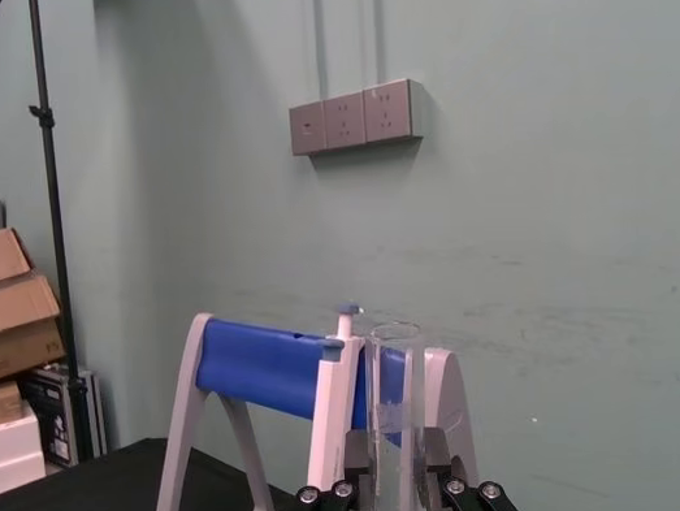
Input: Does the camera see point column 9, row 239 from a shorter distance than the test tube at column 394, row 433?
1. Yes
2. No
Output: 2
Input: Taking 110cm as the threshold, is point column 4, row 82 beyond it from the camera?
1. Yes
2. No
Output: 1
